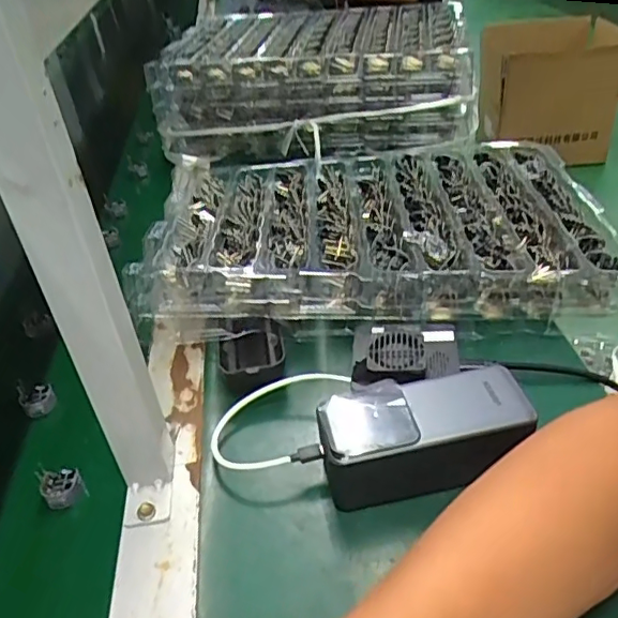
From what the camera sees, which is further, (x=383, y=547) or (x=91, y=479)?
(x=91, y=479)

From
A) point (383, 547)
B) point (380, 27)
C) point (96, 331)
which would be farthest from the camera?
point (380, 27)

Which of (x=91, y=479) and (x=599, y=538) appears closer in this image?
(x=599, y=538)

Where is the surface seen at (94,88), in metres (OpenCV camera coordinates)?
(-0.623, -0.641, 1.764)

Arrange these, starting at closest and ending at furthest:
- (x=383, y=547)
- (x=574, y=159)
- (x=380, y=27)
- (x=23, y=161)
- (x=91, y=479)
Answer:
1. (x=23, y=161)
2. (x=383, y=547)
3. (x=91, y=479)
4. (x=380, y=27)
5. (x=574, y=159)

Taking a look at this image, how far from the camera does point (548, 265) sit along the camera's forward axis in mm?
487

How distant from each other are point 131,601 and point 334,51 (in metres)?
0.627

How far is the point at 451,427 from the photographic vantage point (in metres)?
0.362

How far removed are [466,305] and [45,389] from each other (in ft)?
1.132

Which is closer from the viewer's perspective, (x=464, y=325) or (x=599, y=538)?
(x=599, y=538)

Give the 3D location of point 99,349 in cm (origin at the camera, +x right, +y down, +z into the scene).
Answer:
(-11.5, 2.2, 33.2)

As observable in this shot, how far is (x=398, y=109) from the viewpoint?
2.439 ft

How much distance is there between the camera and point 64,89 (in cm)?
155.4

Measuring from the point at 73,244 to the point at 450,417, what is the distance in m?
0.235

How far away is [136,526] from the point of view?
38.2 centimetres

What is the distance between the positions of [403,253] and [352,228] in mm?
72

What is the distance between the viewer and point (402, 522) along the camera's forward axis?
0.373 metres

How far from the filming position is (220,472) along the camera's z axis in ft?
1.310

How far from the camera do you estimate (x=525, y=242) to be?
1.686ft

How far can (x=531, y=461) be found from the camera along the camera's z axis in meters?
0.300

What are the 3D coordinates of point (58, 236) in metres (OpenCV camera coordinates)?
(-0.120, -0.035, 0.291)

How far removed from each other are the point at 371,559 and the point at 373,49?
58.9 centimetres

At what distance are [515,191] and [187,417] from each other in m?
0.371
